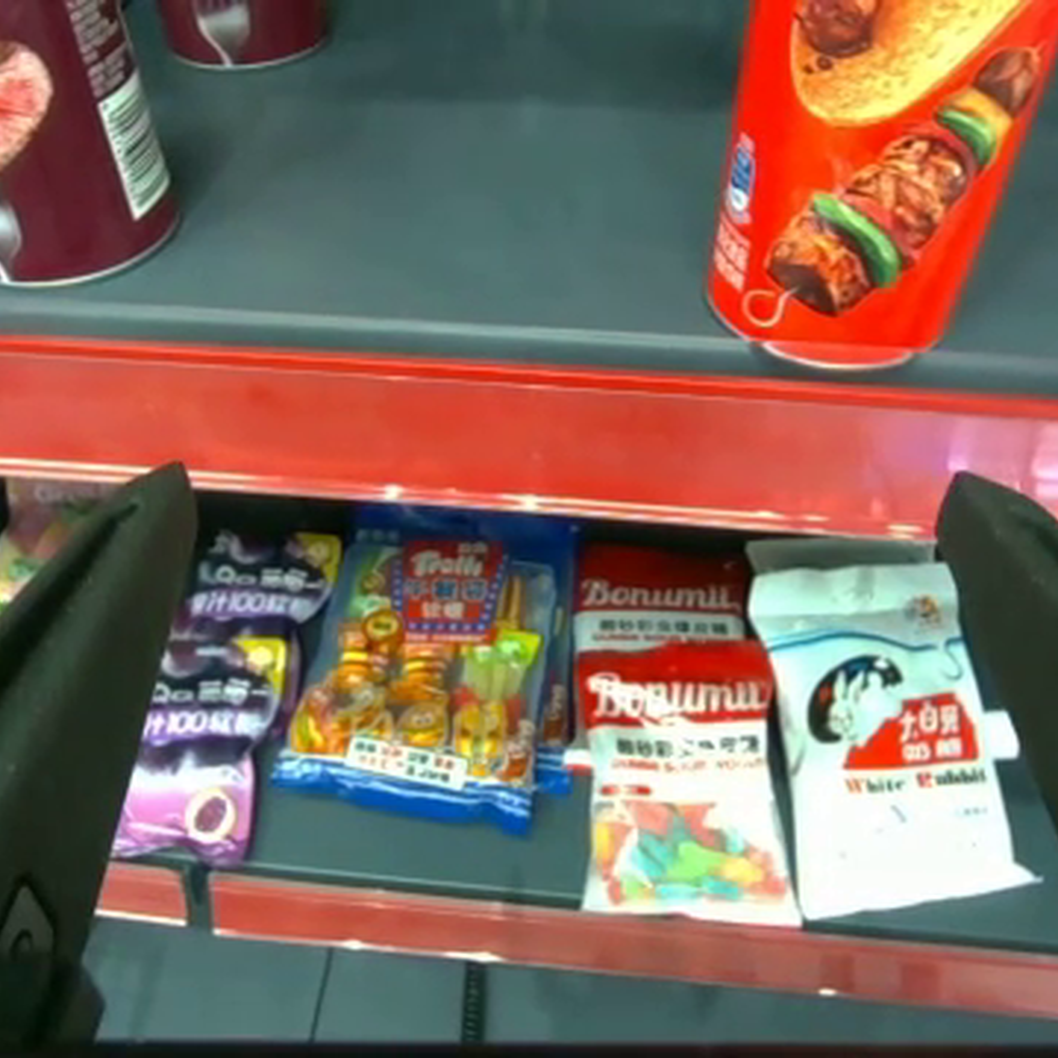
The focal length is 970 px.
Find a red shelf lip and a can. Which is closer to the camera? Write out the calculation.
Red shelf lip: pixel (747, 956), depth: about 56.8 cm
Can: pixel (891, 86), depth: about 19.6 cm
Depths: 19.6 < 56.8
Closer: can
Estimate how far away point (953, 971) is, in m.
0.559
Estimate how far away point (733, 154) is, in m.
0.235
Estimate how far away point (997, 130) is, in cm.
20.0
